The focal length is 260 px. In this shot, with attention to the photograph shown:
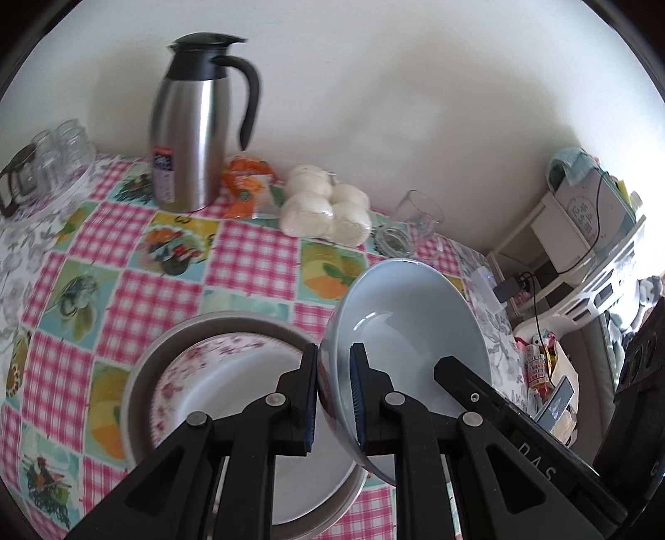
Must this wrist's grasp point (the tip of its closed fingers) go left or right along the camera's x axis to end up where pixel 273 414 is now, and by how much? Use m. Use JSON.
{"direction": "left", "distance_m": 0.018}

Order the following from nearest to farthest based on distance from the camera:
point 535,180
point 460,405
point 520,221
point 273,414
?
point 273,414 < point 460,405 < point 535,180 < point 520,221

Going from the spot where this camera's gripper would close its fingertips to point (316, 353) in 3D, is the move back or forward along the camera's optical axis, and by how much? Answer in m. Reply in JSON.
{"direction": "back", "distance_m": 0.022}

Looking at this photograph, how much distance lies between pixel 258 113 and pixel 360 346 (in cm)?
46.0

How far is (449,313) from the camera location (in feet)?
0.485

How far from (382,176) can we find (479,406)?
1.651ft

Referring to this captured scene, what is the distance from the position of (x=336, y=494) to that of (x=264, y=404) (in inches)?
7.46

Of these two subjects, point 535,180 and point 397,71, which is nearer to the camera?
point 397,71

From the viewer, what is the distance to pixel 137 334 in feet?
0.764

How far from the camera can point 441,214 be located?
41.2 cm

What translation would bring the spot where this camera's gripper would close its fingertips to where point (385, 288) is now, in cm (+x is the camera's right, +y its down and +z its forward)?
(3.1, -3.3, 1.3)

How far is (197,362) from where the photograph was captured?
213 millimetres

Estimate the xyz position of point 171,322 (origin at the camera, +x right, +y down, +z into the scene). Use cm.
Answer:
(-19.2, 4.4, 26.0)

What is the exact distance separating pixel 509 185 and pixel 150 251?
0.773 m

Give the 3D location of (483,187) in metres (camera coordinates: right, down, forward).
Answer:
(0.376, -0.245, 0.518)

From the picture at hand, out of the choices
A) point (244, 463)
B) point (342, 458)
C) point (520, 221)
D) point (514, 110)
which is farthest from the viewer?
point (520, 221)

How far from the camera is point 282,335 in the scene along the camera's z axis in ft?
0.844

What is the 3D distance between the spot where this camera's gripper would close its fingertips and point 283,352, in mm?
136

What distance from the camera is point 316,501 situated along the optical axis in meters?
0.160

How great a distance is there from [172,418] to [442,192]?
0.645m

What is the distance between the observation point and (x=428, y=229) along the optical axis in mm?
398

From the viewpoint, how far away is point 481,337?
5.46 inches

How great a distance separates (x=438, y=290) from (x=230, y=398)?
0.694 ft

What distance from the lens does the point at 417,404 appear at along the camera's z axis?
7.4 cm

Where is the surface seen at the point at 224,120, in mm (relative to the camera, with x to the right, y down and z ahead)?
(-151, -233, 282)

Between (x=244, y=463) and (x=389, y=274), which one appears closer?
(x=244, y=463)

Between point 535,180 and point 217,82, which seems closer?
point 217,82
